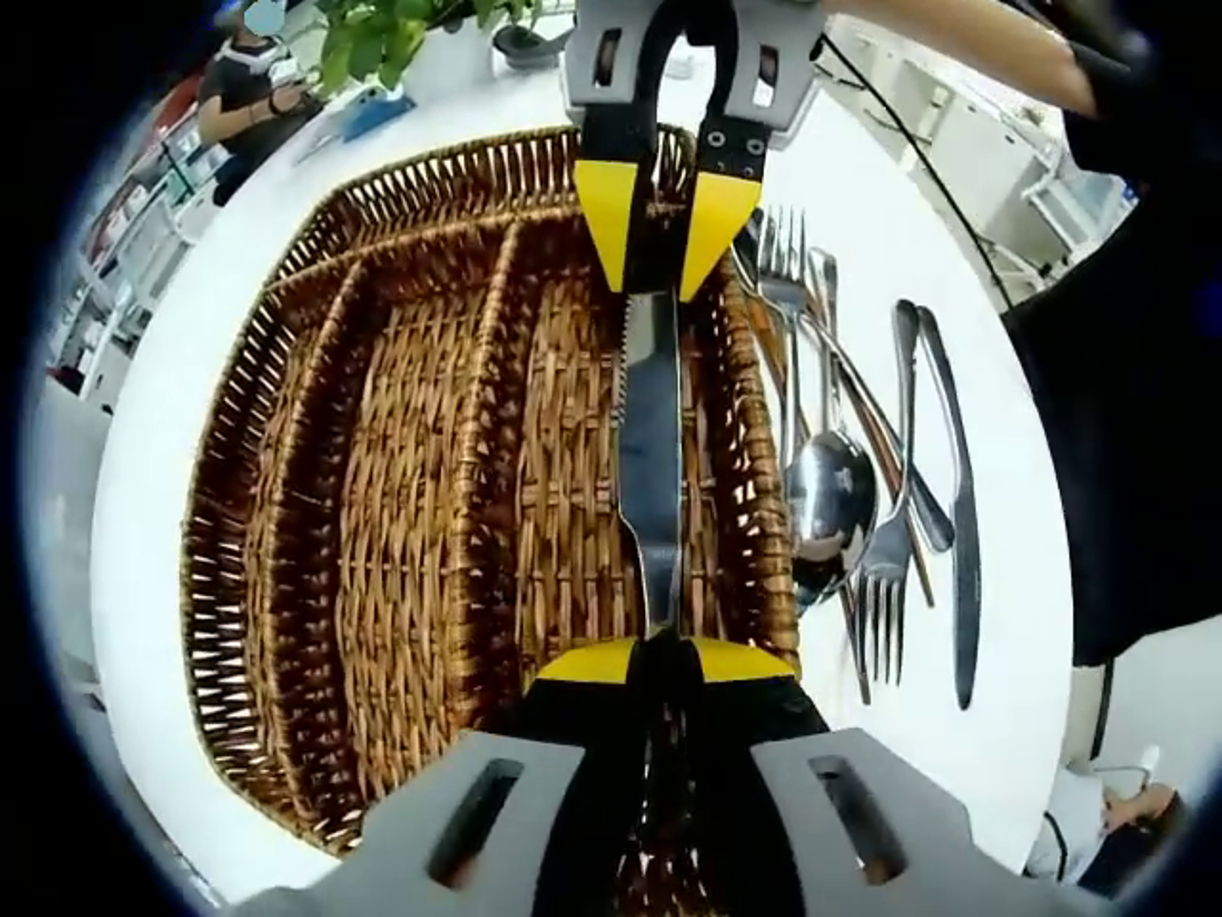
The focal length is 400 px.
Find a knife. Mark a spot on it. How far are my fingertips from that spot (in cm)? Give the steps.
Where the fingertips would meet: pixel (639, 625), depth ≈ 12.4 cm
Knife: pixel (652, 434), depth ≈ 12.7 cm
Ahead = object depth − fingertip depth = 12.7 − 12.4 = 0.3 cm
Right of the fingertips ≈ 0.4 cm
Down from the fingertips ≈ -6.1 cm
Straight-line distance = √(ahead² + right² + down²) = √(0.3² + 0.4² + (-6.1)²) = 6.1 cm
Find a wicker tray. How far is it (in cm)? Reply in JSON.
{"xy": [401, 533], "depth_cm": 13.5}
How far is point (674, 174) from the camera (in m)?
0.183
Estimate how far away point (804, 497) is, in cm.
15.1
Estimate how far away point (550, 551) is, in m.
0.139
